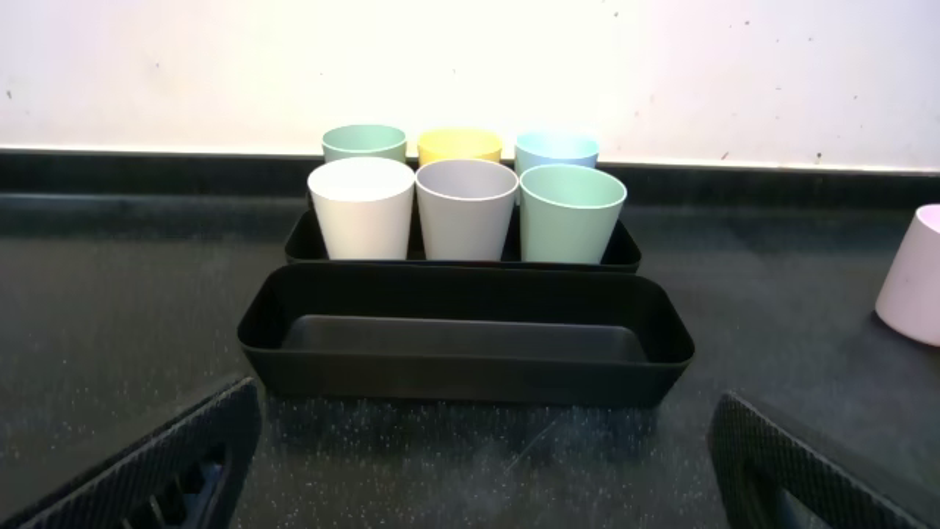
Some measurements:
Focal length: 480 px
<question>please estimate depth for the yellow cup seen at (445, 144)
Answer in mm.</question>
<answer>Around 431 mm</answer>
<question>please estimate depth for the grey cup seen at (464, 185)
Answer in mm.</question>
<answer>Around 376 mm</answer>
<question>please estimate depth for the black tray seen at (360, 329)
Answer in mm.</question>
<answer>Around 338 mm</answer>
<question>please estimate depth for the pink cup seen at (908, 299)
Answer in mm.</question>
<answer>Around 356 mm</answer>
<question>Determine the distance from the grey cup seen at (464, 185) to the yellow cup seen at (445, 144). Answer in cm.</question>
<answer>Around 7.4 cm</answer>
